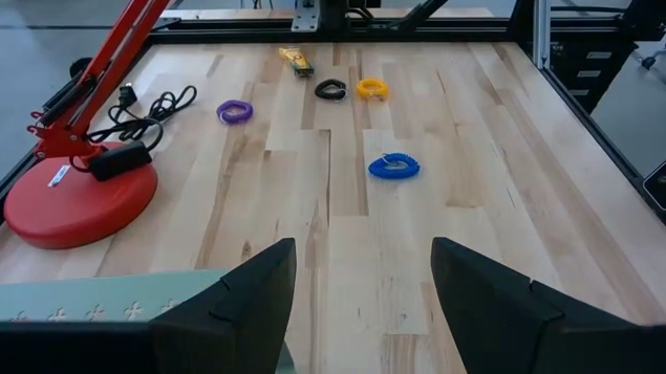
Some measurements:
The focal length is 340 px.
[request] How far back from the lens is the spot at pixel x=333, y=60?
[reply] From the viewpoint of this photo, the spot at pixel x=333, y=60 is 62.4 cm away.
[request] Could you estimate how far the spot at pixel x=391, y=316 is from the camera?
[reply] The spot at pixel x=391, y=316 is at a depth of 29.6 cm.
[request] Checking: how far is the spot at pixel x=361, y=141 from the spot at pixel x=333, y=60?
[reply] From the spot at pixel x=361, y=141 to the spot at pixel x=333, y=60 it is 24.0 cm.
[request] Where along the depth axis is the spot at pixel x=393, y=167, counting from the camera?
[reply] Relative to the camera, the spot at pixel x=393, y=167 sits at a depth of 42.3 cm.
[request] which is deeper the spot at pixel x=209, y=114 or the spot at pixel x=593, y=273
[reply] Comparing how far the spot at pixel x=209, y=114 and the spot at pixel x=593, y=273 are from the camera, the farther is the spot at pixel x=209, y=114.
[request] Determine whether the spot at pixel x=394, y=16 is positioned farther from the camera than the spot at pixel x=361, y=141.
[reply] yes
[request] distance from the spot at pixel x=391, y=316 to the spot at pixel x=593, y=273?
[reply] Between the spot at pixel x=391, y=316 and the spot at pixel x=593, y=273, the distance is 20.2 cm.
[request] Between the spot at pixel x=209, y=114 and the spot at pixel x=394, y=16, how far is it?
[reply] The vector from the spot at pixel x=394, y=16 to the spot at pixel x=209, y=114 has a length of 45.9 cm.
